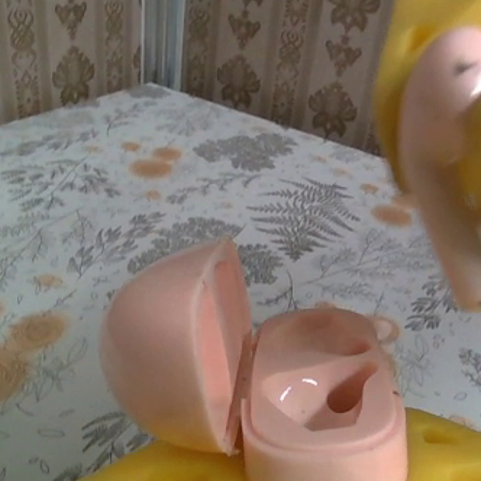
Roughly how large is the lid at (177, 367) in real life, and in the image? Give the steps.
True size ≈ 2.6 cm
Opposite edges: (177, 252), (177, 445)
Size in pixels = 445 - 252 = 193 px
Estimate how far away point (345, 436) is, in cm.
6.3
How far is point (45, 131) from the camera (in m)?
0.584
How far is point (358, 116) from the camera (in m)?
0.726
